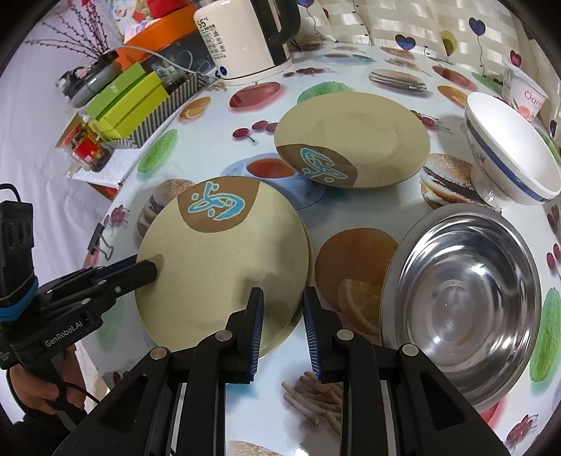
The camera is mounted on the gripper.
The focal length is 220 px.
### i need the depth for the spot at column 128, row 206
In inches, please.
around 10 inches

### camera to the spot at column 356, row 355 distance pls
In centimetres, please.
around 6 centimetres

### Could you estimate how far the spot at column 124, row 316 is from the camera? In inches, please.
around 7 inches

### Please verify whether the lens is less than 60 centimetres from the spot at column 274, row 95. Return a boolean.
true

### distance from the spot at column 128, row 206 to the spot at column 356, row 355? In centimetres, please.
around 32 centimetres

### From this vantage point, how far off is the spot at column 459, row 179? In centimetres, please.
around 14 centimetres

